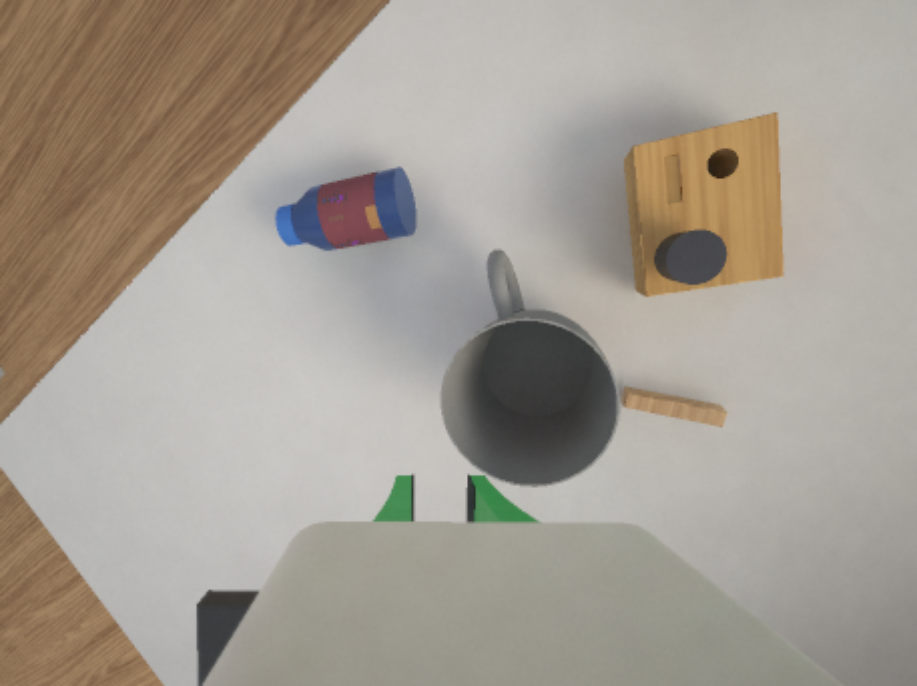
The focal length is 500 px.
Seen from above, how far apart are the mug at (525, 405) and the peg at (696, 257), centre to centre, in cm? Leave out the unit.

11

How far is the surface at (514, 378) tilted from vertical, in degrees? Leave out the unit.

90

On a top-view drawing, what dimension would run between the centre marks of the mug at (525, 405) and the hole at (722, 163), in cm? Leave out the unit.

16

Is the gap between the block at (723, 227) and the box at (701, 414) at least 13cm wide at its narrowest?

No

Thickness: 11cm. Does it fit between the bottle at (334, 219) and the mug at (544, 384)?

No

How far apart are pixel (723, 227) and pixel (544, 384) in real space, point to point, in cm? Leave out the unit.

15

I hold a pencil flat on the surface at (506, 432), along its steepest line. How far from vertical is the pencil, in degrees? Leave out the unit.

5

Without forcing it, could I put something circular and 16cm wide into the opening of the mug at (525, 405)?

No

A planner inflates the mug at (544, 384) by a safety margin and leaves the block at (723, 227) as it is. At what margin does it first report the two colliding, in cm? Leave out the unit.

4

